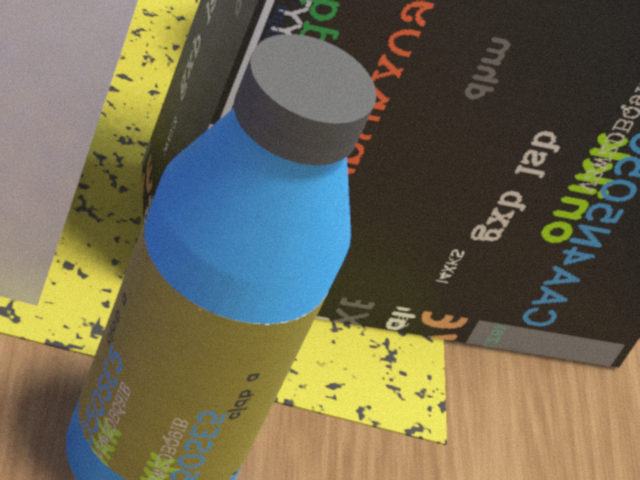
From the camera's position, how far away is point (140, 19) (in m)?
0.614

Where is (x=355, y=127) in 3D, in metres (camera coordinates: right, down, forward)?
(0.008, -0.025, 0.382)

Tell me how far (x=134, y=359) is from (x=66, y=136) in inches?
2.70

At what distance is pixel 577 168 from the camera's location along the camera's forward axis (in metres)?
0.499

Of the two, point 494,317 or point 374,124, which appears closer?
point 374,124

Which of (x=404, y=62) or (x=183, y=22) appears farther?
(x=183, y=22)

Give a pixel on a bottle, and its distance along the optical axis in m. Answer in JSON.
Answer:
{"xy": [226, 274], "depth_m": 0.396}

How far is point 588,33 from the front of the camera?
0.463m

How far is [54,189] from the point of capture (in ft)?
1.541

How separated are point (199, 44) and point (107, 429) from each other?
12.4 cm

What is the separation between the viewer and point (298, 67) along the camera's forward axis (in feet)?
1.267

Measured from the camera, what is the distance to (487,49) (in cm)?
46.4

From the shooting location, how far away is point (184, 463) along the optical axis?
17.40 inches

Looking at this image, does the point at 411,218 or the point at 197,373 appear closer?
the point at 197,373

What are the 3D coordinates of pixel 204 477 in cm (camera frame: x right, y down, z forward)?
(-3.0, 6.3, 44.9)

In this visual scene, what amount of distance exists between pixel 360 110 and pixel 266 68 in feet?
0.076

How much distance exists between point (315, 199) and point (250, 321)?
0.035 m

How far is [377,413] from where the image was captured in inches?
20.32
